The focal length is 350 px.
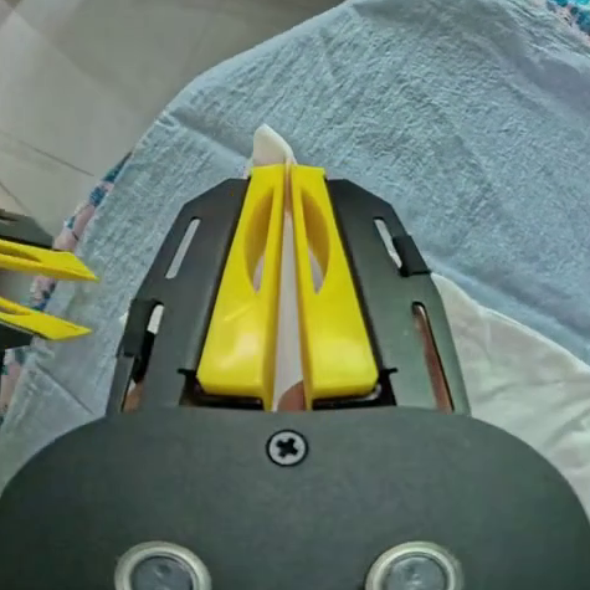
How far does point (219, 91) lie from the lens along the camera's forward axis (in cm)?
25.4

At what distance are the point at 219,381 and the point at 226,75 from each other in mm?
281

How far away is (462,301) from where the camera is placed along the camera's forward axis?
9.93 inches

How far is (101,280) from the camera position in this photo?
0.267 metres

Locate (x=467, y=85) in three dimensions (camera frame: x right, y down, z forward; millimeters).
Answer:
(151, -167, 234)

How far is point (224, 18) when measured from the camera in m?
1.024

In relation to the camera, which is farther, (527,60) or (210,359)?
(527,60)

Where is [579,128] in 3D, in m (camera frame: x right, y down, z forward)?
(0.268, -0.130, 0.232)

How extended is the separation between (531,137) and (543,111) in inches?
1.30

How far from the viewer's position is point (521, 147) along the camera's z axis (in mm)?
238

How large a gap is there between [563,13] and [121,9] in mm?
1651

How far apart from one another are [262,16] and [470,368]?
1353 millimetres

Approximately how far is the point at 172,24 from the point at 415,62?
133.0 centimetres

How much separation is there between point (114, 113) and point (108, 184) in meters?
1.132

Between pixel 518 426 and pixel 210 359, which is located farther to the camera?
pixel 518 426

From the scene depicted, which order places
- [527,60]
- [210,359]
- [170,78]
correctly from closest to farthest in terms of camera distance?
1. [210,359]
2. [527,60]
3. [170,78]

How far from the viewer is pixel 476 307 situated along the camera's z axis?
25.2cm

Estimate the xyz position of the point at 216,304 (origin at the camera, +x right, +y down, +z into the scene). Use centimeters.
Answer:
(-1.7, 0.3, 7.7)

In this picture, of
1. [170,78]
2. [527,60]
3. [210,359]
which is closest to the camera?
[210,359]

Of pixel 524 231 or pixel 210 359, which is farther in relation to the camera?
pixel 524 231

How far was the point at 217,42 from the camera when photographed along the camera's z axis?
1036 millimetres

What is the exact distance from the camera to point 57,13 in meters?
1.071

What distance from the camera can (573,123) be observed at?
0.760 ft
